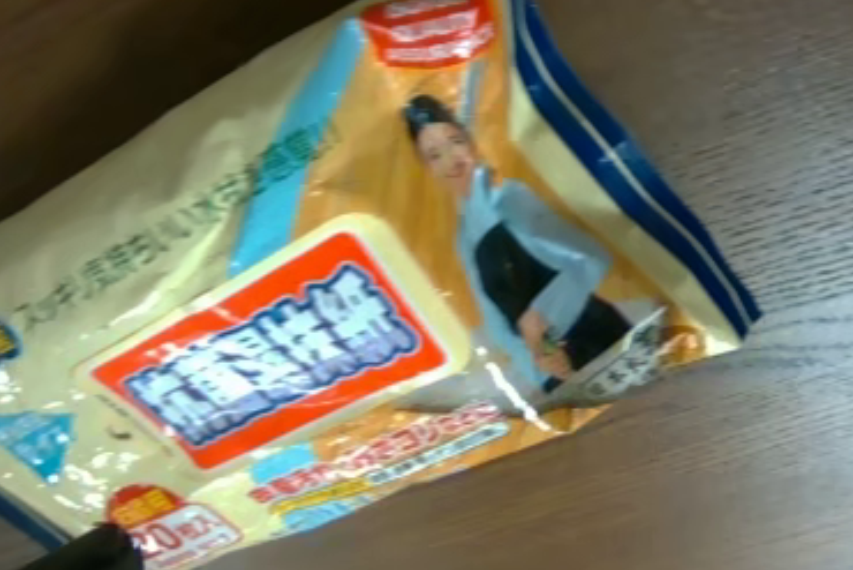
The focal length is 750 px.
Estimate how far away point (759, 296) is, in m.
0.223
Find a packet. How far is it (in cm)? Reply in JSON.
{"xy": [376, 266], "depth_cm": 16.4}
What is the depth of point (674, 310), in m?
0.178
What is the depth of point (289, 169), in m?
0.155
